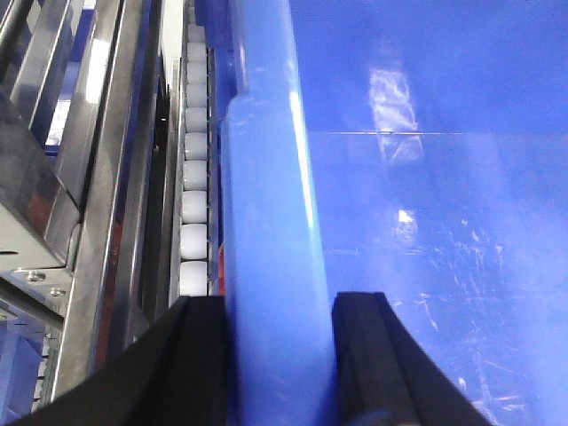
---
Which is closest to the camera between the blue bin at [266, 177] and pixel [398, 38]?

Closer: the blue bin at [266, 177]

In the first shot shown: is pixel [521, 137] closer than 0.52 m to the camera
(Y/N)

Y

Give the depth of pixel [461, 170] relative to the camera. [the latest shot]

Its depth is about 0.325 m.

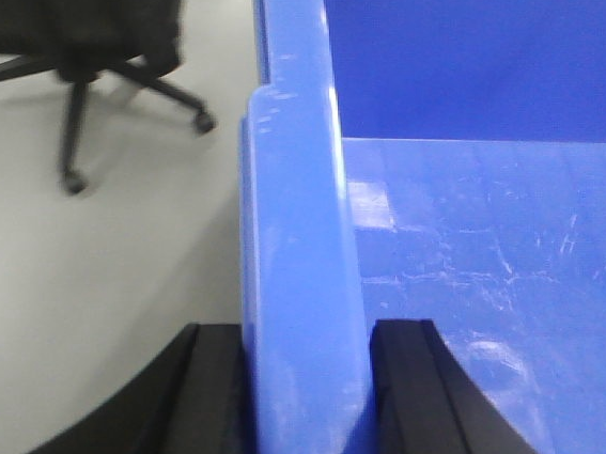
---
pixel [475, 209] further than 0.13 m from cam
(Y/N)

Y

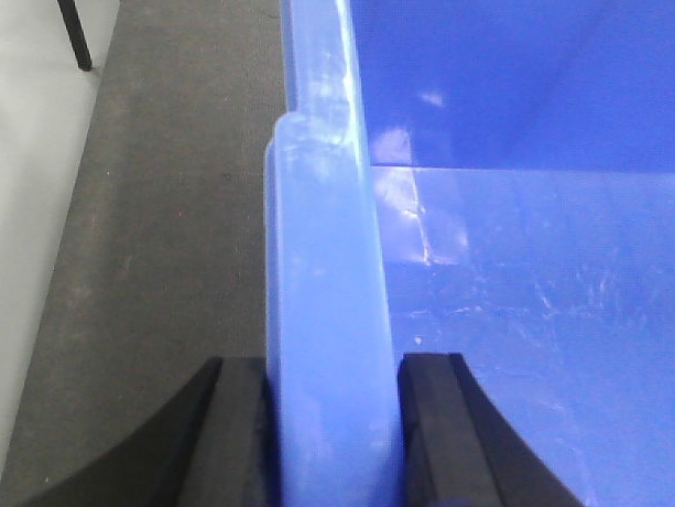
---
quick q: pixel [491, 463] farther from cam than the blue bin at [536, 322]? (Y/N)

N

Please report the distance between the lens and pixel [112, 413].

I'd say 0.415 m.

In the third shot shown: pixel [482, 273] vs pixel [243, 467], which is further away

It would be pixel [482, 273].

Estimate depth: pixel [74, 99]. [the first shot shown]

Looks like 0.434 m.

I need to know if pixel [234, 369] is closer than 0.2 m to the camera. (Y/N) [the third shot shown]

Y

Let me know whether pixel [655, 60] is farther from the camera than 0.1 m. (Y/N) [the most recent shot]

Y

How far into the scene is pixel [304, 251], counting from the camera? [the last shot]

0.104 m, roughly.

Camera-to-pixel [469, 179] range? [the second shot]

The depth is 0.324 m.

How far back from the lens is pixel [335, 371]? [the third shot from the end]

Maybe 0.086 m.

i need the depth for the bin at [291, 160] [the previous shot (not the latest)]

The bin at [291, 160] sits about 0.107 m away.

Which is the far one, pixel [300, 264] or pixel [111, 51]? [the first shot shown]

Farther: pixel [111, 51]

